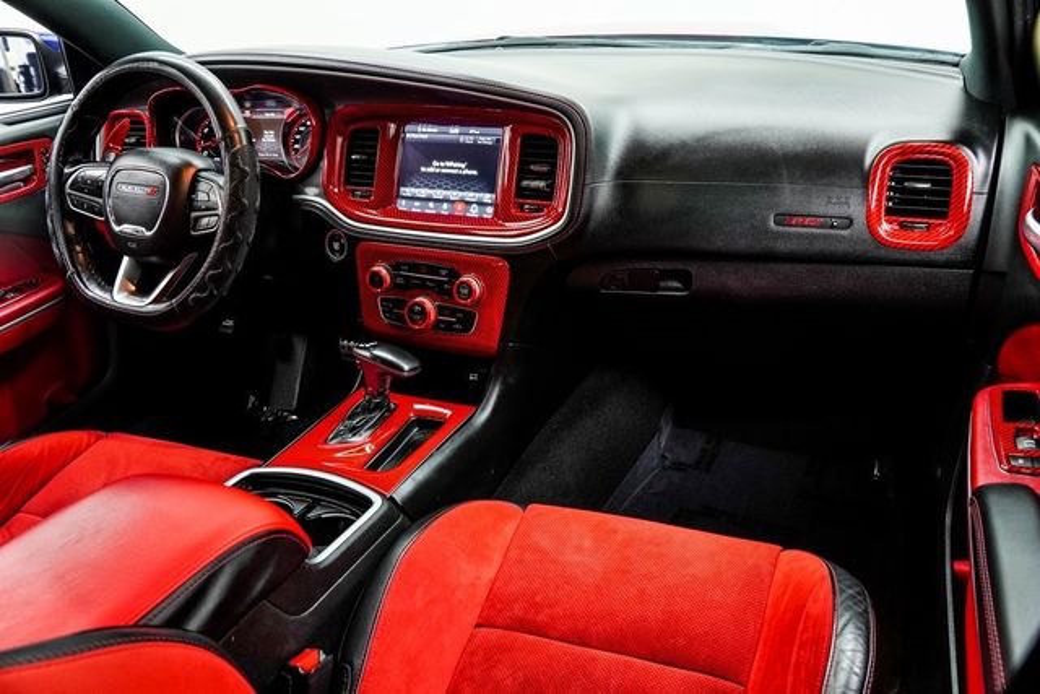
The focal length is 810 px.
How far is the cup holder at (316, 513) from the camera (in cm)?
96.0
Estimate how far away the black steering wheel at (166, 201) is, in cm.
117.0
